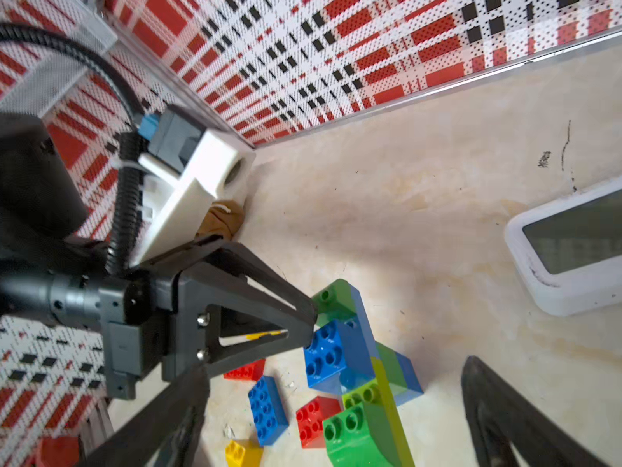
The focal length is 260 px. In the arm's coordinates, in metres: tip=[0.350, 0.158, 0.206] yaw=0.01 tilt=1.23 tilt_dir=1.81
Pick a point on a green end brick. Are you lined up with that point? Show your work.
Green end brick: at (359, 438)
Going straight down, the gripper lands at: (455, 428)
Gap right in the picture ~ -0.026 m
Gap up in the picture ~ -0.012 m
Picture right, in the arm's axes = (cos(yaw), sin(yaw)) = (cos(0.01), sin(0.01)) = (1.000, 0.010)
Picture up, in the arm's axes = (-sin(yaw), cos(yaw)) = (-0.010, 1.000)
Move = gap right * picture right + gap up * picture up = -0.026 * (1.000, 0.010) + (-0.012) * (-0.010, 1.000) = (-0.026, -0.012) m
New position = tip + move = (0.350, 0.158) + (-0.026, -0.012) = (0.324, 0.146) m
Length of the move = sqrt((-0.026)**2 + (-0.012)**2) = 0.029 m
Lined up (within 0.02 m)? 0.029 >= 0.02, so no
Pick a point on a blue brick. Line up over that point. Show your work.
Blue brick: at (265, 402)
Going straight down, the gripper lands at: (455, 428)
Gap right in the picture ~ -0.215 m
Gap up in the picture ~ 0.032 m
Picture right, in the arm's axes = (cos(yaw), sin(yaw)) = (cos(0.01), sin(0.01)) = (1.000, 0.010)
Picture up, in the arm's axes = (-sin(yaw), cos(yaw)) = (-0.010, 1.000)
Move = gap right * picture right + gap up * picture up = -0.215 * (1.000, 0.010) + 0.032 * (-0.010, 1.000) = (-0.215, 0.030) m
New position = tip + move = (0.350, 0.158) + (-0.215, 0.030) = (0.135, 0.188) m
Length of the move = sqrt((-0.215)**2 + 0.030**2) = 0.217 m
Lined up before moving (within 0.02 m)? 0.217 >= 0.02, so no
